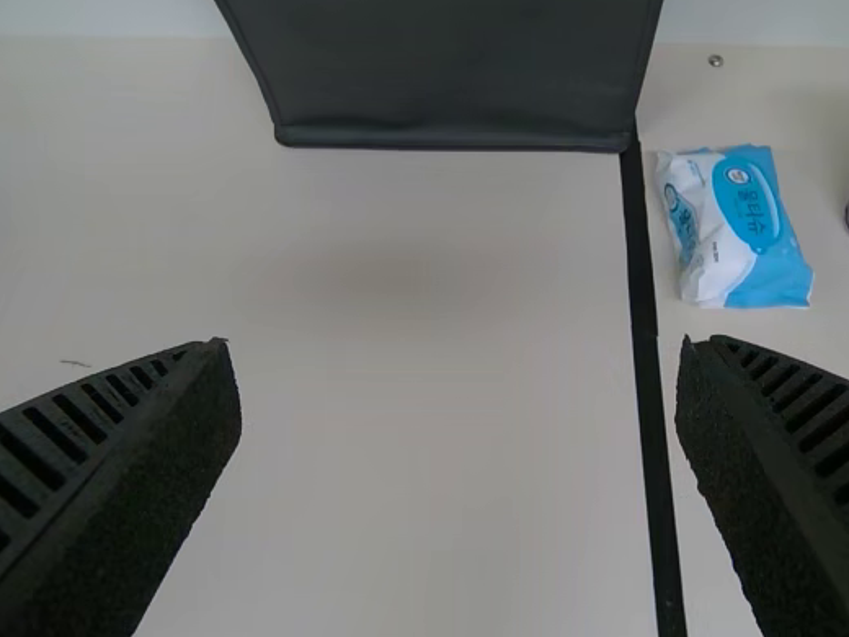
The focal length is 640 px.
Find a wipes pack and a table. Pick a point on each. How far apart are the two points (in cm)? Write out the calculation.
Wipes pack: at (738, 232), depth: about 44.3 cm
Table: at (422, 543), depth: about 40.6 cm
Offset in the image plane: about 29.4 cm
Depth offset = 44.3 - 40.6 = 3.7 cm
Straight-line distance = sqrt(offset in the image plane^2 + depth offset^2) = sqrt(29.4^2 + 3.7^2) = 29.6 cm
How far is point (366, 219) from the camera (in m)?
0.510
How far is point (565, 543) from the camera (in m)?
0.407
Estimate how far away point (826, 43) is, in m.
0.598
